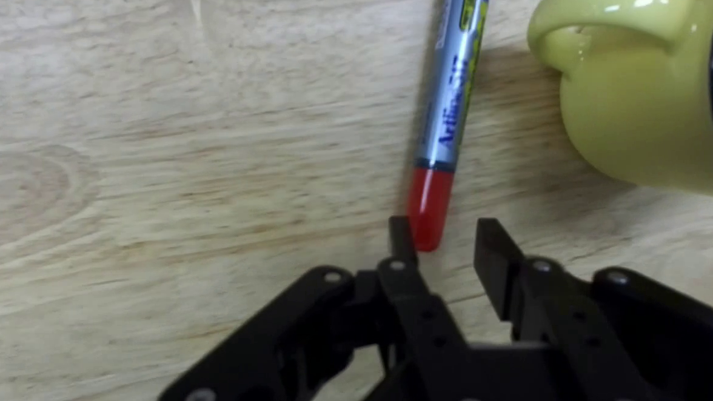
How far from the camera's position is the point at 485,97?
202 millimetres

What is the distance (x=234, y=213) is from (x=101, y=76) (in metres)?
0.076

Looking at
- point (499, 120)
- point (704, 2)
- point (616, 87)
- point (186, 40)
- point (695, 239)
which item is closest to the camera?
point (704, 2)

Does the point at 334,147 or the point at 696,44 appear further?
the point at 334,147

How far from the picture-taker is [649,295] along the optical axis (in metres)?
0.111

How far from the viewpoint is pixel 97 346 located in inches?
7.74

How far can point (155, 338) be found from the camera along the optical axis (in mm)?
199

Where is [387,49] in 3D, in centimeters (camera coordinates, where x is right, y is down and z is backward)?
(1.3, -6.6, -19.3)

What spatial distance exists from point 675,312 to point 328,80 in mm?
147

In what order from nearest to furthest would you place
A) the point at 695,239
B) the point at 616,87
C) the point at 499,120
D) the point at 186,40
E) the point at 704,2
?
the point at 704,2 → the point at 616,87 → the point at 186,40 → the point at 499,120 → the point at 695,239

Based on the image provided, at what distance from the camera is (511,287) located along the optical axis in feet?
0.446

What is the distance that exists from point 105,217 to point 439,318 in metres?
0.156

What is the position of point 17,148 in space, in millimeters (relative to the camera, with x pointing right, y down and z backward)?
(-136, -21, -181)

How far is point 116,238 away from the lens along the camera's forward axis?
0.627ft

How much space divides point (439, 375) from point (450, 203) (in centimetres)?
13.5

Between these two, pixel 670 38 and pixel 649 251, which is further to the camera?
pixel 649 251

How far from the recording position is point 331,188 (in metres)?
0.199

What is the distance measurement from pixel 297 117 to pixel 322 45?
0.032 meters

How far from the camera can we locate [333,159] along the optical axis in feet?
0.646

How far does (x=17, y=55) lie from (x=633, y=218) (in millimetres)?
282

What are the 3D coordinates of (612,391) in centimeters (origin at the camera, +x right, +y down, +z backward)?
(4.2, 3.2, -7.3)

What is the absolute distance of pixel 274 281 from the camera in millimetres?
202

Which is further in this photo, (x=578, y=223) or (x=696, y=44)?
(x=578, y=223)
